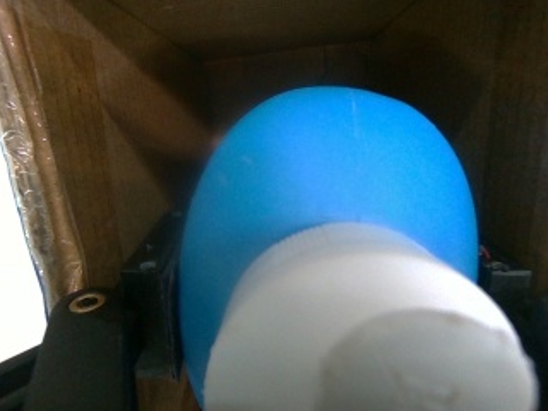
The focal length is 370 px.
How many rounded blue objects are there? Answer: There is one rounded blue object.
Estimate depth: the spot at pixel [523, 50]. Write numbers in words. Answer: Eight centimetres.
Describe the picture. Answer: A rounded blue object with a white cap-like top sits between black gripper fingers inside a cardboard box.
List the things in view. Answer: Blue object with white top, cardboard box, clear tape, black gripper
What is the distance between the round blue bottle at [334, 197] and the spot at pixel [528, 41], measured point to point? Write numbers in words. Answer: Five centimetres.
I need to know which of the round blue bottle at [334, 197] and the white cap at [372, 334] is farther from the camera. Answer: The round blue bottle.
